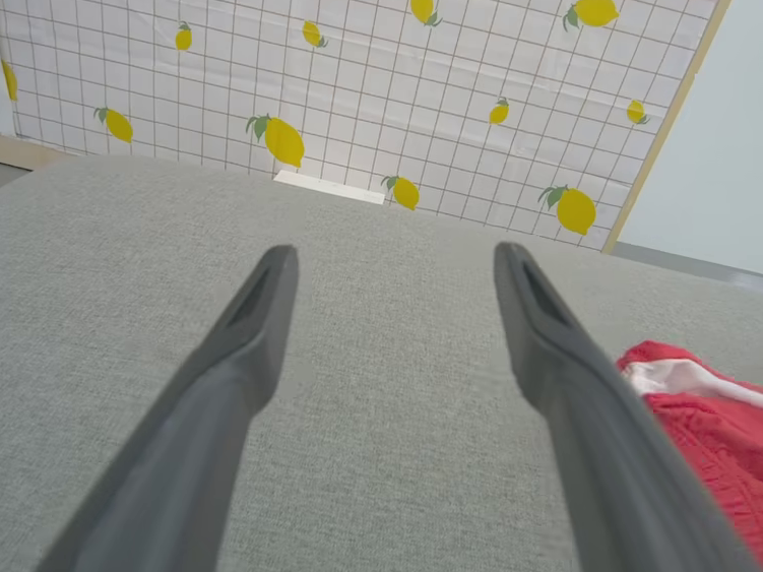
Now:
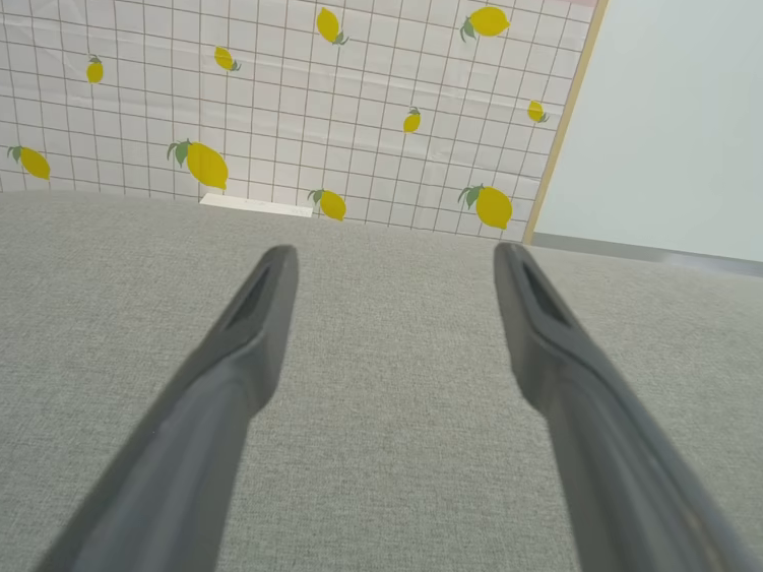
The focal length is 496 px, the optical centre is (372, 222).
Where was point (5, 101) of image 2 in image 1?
[95, 62]
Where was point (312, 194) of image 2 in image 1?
[386, 180]
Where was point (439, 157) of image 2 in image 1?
[523, 153]
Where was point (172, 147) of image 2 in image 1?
[251, 121]
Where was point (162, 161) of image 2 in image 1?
[240, 133]
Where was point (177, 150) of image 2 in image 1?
[256, 124]
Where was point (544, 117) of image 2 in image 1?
[644, 118]
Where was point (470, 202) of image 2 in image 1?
[551, 203]
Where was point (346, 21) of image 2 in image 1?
[442, 2]
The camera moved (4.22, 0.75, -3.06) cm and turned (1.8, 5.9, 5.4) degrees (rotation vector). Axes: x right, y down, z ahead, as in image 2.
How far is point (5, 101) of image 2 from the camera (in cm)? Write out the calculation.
In image 1: (95, 62)
Lens distortion: small
Without the rotation = (95, 62) rotated by (-1.8, -5.9, -5.4) degrees = (12, 100)
Shift in x = 12 - 5 = 7 px, too small to triangulate
Depth: about 91.4 cm
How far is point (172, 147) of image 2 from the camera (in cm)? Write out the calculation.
In image 1: (251, 121)
Lens distortion: small
Without the rotation = (251, 121) rotated by (-1.8, -5.9, -5.4) degrees = (188, 149)
Shift in x = 188 - 172 = 16 px
Pixels from centre = 188 - 372 = -184 px
Depth = (focal length * move right - pixels from centre * move ahead) / shift = (496 * 4.22 - (-184) * (-3.06)) / 16 = (2093.12 - 563.04) / 16 = 1530.08 / 16 = 95.6 cm
